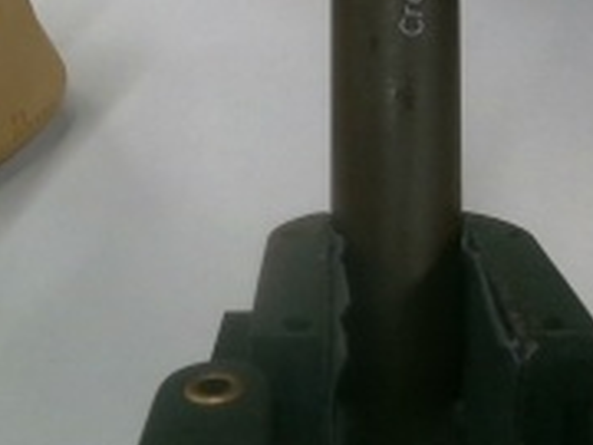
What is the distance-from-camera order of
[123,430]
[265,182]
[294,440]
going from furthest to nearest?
[265,182] > [123,430] > [294,440]

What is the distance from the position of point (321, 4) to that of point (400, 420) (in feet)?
0.840

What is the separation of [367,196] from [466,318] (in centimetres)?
2.0

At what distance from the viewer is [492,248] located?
0.088 meters

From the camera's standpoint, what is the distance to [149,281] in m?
0.218

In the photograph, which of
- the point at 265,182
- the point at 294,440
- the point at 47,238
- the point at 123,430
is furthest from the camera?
the point at 265,182

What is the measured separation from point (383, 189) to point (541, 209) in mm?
187

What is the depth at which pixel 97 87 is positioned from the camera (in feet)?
0.874

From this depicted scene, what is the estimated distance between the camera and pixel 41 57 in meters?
0.231

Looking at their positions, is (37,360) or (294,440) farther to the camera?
(37,360)

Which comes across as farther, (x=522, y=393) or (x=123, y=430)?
(x=123, y=430)

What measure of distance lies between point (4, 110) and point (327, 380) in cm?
18.1

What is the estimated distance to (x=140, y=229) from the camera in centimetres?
22.9

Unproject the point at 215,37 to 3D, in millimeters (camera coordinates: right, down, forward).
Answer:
(-32, -74, 291)

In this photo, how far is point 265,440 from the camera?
0.063 meters

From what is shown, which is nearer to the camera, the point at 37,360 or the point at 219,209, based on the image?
the point at 37,360

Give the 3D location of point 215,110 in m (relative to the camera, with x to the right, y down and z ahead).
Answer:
(-0.029, -0.041, 0.266)

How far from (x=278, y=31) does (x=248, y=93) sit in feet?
0.134

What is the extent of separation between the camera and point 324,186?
0.249 meters

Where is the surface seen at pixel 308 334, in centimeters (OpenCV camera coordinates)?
(0.1, 1.1, 7.3)

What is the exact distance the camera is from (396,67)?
8.1 cm

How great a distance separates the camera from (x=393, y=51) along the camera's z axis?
8.1 centimetres

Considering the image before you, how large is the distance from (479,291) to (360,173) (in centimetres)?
2.0
